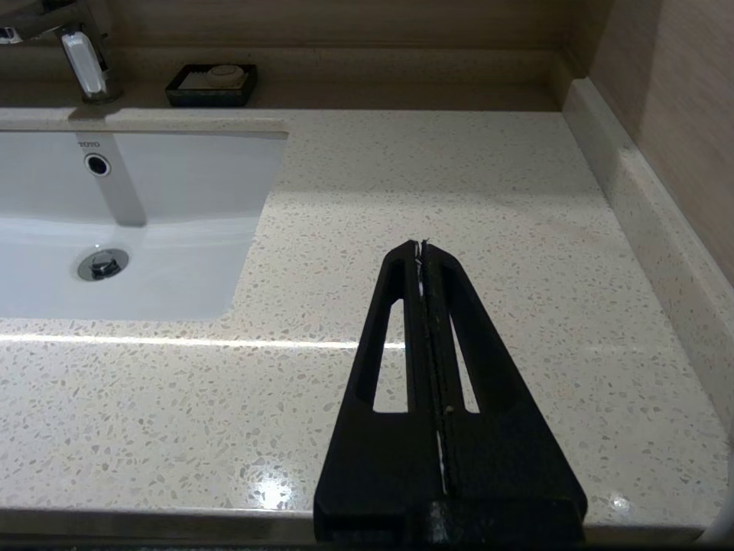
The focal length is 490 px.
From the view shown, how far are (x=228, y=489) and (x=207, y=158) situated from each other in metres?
0.423

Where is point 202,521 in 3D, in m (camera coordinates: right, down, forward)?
(-0.079, 0.118, 0.238)

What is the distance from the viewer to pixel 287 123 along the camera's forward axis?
1.758 feet

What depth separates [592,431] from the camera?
261mm

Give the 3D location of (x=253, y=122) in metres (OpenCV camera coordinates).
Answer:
(-0.125, -0.168, 0.547)

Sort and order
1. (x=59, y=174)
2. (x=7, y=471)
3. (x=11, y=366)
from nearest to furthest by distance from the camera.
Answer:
(x=7, y=471) < (x=11, y=366) < (x=59, y=174)

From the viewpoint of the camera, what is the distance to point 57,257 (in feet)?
1.983

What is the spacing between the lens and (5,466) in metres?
0.262

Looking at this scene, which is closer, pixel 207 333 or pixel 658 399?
pixel 658 399

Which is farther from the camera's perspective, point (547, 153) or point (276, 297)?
point (547, 153)

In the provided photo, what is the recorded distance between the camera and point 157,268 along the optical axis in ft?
1.896

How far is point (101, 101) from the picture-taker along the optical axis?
0.587 meters

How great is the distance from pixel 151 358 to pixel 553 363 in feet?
0.805

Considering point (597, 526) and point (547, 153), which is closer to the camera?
point (597, 526)

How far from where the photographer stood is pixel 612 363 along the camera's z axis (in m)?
0.292

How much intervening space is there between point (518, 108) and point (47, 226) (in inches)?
23.32

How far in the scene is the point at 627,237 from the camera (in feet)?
1.215

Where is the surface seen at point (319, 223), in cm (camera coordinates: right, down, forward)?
(-3.9, -4.2, 40.4)

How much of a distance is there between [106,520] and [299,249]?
0.688 ft

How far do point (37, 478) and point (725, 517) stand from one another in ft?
1.110

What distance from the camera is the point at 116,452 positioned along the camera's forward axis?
26.4cm

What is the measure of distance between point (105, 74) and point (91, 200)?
152 mm

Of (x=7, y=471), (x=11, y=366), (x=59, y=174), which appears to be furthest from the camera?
(x=59, y=174)
